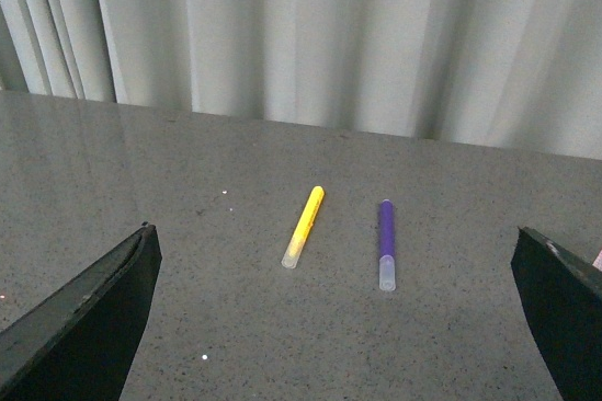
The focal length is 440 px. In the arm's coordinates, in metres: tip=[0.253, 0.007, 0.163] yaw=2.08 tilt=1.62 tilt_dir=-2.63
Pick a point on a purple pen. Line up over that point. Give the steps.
Purple pen: at (386, 266)
Going straight down, the gripper lands: below the picture
Gap right in the picture ≈ 0.094 m
Gap up in the picture ≈ 0.264 m
Picture right, in the arm's axes = (cos(yaw), sin(yaw)) = (cos(2.08), sin(2.08)) = (-0.487, 0.873)
Picture up, in the arm's axes = (-sin(yaw), cos(yaw)) = (-0.873, -0.487)
Move = gap right × picture right + gap up × picture up = 0.094 × (-0.487, 0.873) + 0.264 × (-0.873, -0.487) = (-0.276, -0.047) m
Goal = tip + move = (0.253, 0.007) + (-0.276, -0.047) = (-0.023, -0.040) m
Distance to move = √((-0.276)² + (-0.047)²) = 0.280 m
Lined up before moving (within 0.02 m)? 0.280 ≥ 0.02, so no
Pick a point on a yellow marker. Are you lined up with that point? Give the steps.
Yellow marker: at (310, 209)
Going straight down, the gripper lands: below the picture
Gap right in the picture ≈ 0.018 m
Gap up in the picture ≈ 0.345 m
Picture right, in the arm's axes = (cos(yaw), sin(yaw)) = (cos(2.08), sin(2.08)) = (-0.487, 0.873)
Picture up, in the arm's axes = (-sin(yaw), cos(yaw)) = (-0.873, -0.487)
Move = gap right × picture right + gap up × picture up = 0.018 × (-0.487, 0.873) + 0.345 × (-0.873, -0.487) = (-0.310, -0.152) m
Goal = tip + move = (0.253, 0.007) + (-0.310, -0.152) = (-0.057, -0.145) m
Distance to move = √((-0.310)² + (-0.152)²) = 0.345 m
Lined up (within 0.02 m)? 0.345 ≥ 0.02, so no
